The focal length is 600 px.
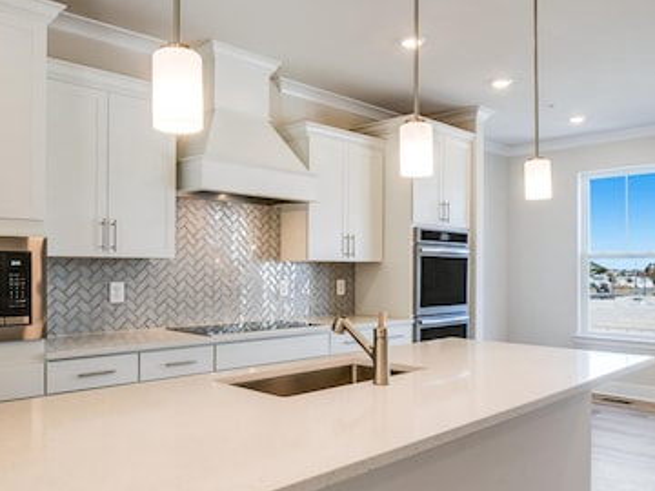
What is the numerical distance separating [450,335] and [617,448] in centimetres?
142

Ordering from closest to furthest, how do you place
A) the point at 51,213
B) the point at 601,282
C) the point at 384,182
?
1. the point at 51,213
2. the point at 384,182
3. the point at 601,282

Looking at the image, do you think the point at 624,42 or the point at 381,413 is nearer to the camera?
the point at 381,413

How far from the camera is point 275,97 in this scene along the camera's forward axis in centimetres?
428

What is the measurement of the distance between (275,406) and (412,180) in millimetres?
3049

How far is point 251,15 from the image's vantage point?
3.25 metres

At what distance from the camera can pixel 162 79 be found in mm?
1556

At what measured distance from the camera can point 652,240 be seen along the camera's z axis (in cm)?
570

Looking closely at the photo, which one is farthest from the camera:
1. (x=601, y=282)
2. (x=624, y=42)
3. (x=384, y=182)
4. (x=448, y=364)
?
(x=601, y=282)

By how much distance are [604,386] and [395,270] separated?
9.72ft

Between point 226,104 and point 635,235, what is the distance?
14.0 ft

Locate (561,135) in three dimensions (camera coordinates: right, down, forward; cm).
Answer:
(234, -109, 609)

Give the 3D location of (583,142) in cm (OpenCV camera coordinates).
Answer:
(255, -101, 608)

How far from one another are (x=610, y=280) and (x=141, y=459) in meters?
5.76

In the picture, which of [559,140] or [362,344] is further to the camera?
[559,140]

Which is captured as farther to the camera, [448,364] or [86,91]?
[86,91]

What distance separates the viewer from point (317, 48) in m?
3.68

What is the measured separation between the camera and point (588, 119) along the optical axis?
17.7ft

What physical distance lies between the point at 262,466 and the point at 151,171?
2.45m

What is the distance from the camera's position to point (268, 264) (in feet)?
14.0

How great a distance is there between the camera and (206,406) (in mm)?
1652

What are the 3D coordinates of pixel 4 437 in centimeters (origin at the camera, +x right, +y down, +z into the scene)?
(-73, 44, 134)

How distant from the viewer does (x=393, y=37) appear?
349 cm
